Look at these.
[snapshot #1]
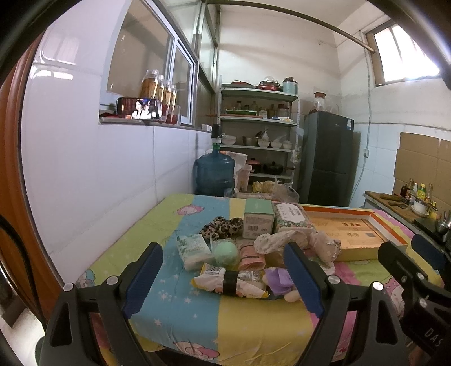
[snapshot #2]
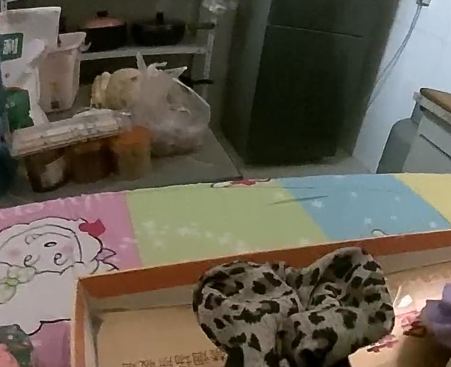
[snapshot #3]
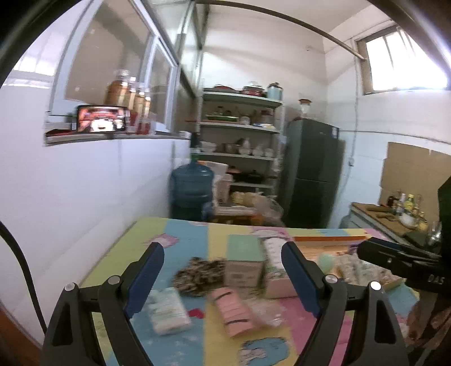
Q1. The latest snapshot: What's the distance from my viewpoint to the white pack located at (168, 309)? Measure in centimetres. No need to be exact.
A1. about 20 centimeters

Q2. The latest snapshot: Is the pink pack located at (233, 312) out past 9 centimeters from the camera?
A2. yes

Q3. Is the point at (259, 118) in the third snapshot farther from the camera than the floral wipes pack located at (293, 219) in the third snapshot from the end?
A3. yes

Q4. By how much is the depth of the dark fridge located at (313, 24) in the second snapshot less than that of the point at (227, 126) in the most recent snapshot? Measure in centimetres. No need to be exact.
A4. 31 centimeters

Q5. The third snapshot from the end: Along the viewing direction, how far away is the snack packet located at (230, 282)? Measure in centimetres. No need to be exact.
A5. about 22 centimeters

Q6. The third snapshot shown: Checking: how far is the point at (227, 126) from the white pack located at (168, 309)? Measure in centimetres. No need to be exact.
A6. about 204 centimeters

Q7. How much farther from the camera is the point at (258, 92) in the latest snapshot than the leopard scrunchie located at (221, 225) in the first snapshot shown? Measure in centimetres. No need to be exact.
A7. 144 centimeters

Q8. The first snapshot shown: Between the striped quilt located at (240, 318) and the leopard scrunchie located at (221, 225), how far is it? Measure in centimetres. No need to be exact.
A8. about 22 centimeters

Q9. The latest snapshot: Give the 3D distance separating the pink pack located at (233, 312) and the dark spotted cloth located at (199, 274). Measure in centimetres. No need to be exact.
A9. about 10 centimeters

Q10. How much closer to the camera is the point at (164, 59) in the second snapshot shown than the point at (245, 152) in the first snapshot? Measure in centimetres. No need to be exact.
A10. 47 centimeters

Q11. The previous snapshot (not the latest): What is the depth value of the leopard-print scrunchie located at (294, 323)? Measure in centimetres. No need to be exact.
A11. about 10 centimeters

